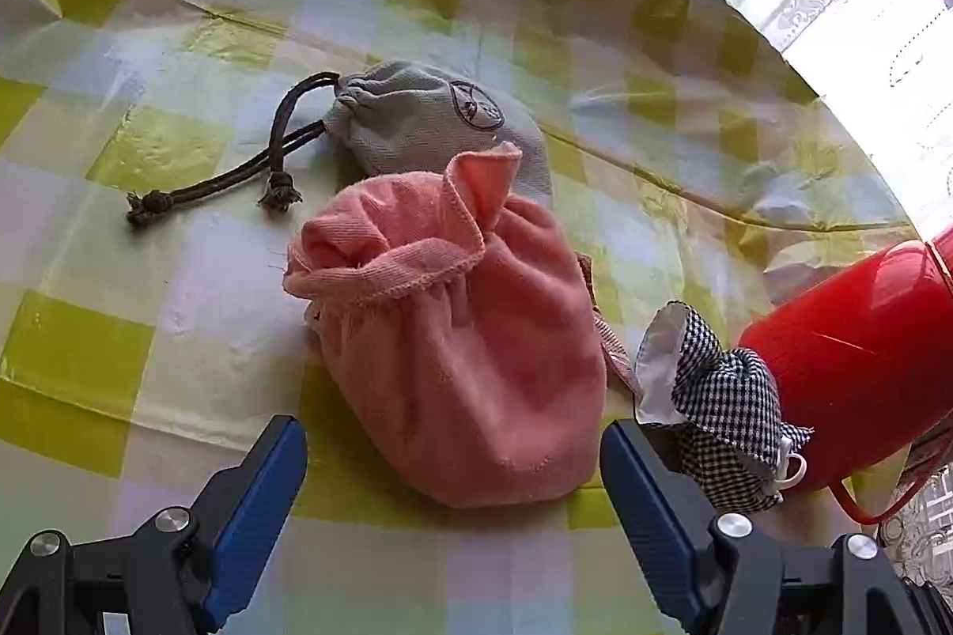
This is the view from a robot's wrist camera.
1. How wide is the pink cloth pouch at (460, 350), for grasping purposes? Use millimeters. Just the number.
94
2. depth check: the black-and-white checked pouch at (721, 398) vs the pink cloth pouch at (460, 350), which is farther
black-and-white checked pouch
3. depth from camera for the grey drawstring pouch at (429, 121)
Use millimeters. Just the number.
211
